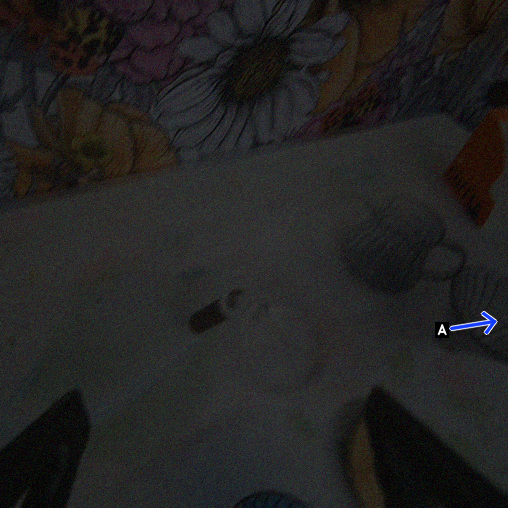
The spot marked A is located 15.9 inches from the end effector's fingertips.
